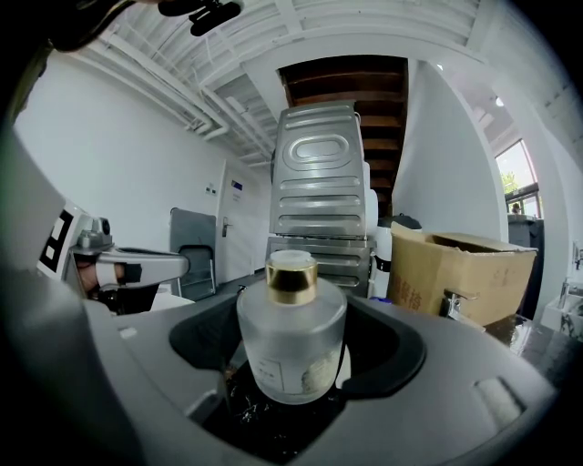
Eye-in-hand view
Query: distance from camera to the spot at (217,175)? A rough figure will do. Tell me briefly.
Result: Maybe 1.9 meters.
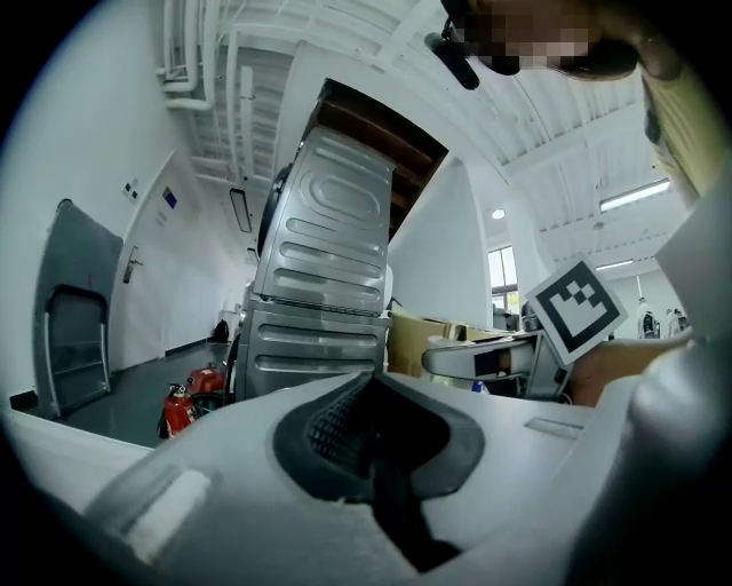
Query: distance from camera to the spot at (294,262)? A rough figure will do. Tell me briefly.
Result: Maybe 0.5 meters.
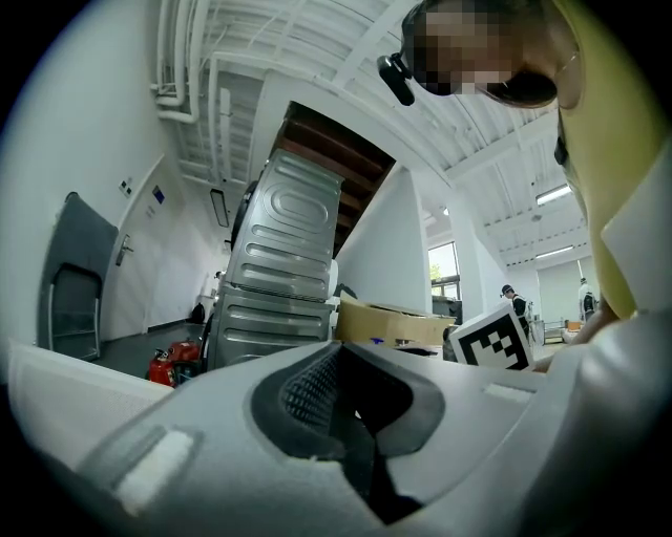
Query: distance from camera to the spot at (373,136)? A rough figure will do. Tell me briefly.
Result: Maybe 1.2 meters.
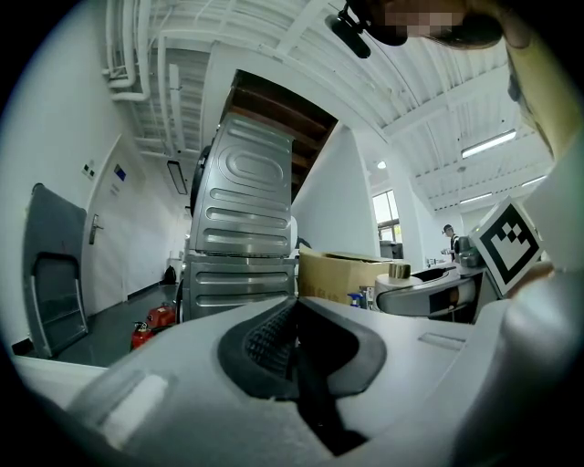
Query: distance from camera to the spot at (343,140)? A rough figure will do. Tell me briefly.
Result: Maybe 1.5 meters.
